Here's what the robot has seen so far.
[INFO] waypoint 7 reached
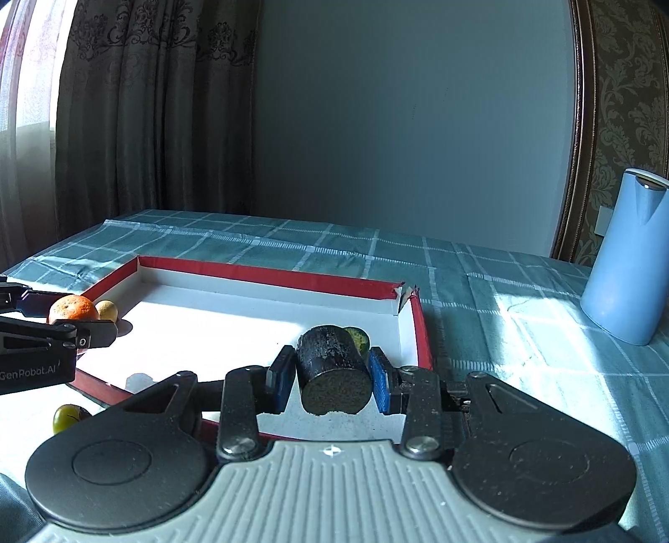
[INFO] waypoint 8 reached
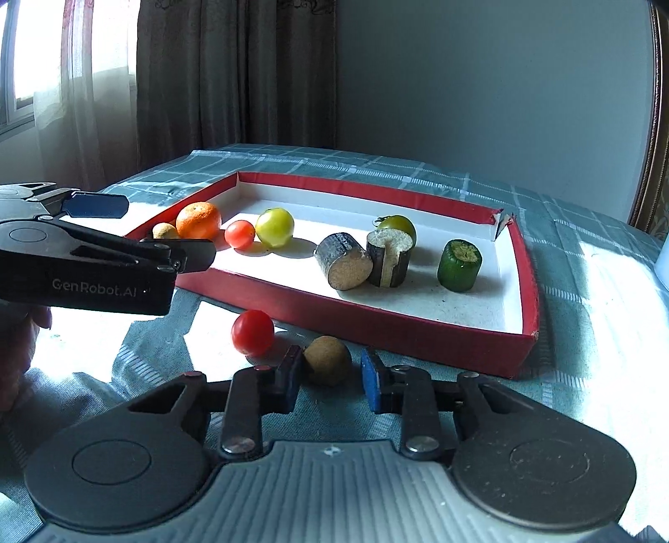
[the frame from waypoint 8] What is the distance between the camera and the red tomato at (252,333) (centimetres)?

Approximately 16.8 centimeters.

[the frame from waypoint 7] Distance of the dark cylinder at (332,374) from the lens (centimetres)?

Approximately 11.8 centimeters.

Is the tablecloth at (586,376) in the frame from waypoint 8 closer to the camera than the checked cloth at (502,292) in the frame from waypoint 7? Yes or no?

Yes.

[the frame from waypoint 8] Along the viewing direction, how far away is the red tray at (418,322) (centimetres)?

Approximately 15.6 centimeters.

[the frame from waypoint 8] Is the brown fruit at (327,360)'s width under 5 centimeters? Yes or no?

Yes.

